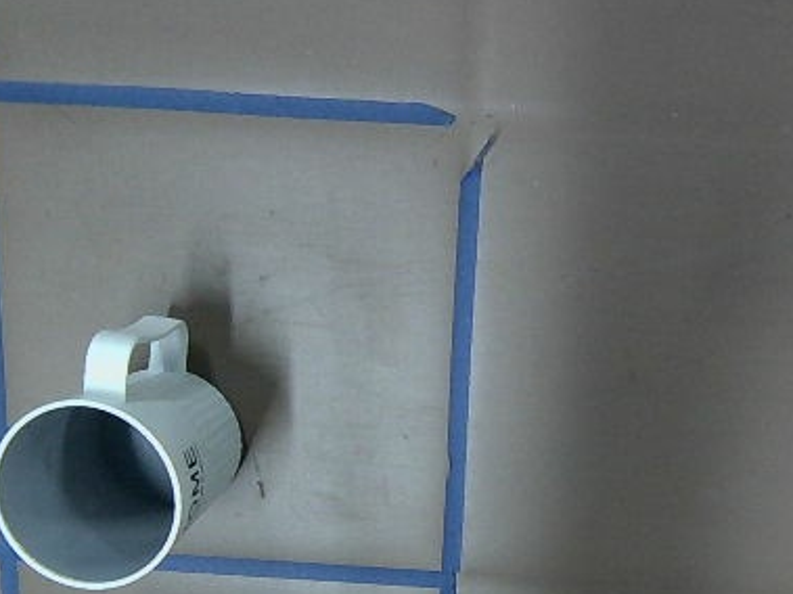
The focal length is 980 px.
Q: Is the cup located at 107,471 small enough across to fit a 0.08 m opening?
A: No
Q: i need the depth for the cup located at 107,471
I need it in m. Roughly is fine.
A: Approximately 0.50 m
